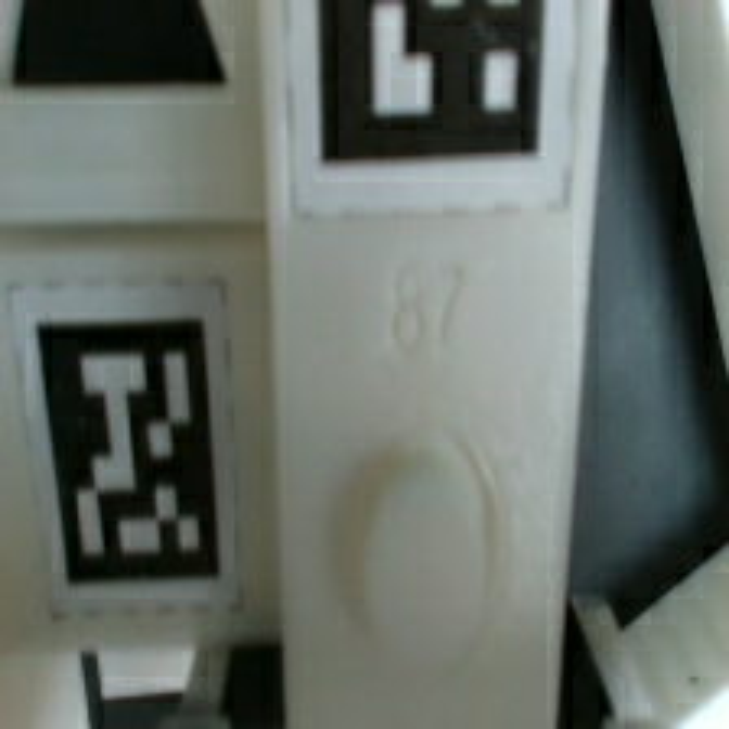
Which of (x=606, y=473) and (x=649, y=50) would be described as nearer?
(x=649, y=50)

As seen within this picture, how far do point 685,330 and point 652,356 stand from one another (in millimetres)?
11

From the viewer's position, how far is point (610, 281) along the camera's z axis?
165 mm

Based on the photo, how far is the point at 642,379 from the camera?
6.74 inches

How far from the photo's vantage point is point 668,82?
0.154m

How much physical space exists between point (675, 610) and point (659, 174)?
0.283ft

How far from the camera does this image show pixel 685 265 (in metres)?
0.165

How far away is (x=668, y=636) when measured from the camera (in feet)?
0.581

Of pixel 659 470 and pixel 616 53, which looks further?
pixel 659 470

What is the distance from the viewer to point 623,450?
6.92 inches

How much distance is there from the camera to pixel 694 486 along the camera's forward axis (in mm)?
178

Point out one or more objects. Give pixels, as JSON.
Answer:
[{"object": "white chair slab", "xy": [408, 392]}]

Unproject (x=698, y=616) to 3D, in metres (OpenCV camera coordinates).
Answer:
(0.111, 0.049, 0.175)

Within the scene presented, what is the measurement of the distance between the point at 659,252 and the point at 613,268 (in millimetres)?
14

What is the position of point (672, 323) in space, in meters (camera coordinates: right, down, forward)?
(0.098, -0.006, 0.168)

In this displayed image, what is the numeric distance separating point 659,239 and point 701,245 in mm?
14

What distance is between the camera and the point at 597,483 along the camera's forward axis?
17.8 centimetres
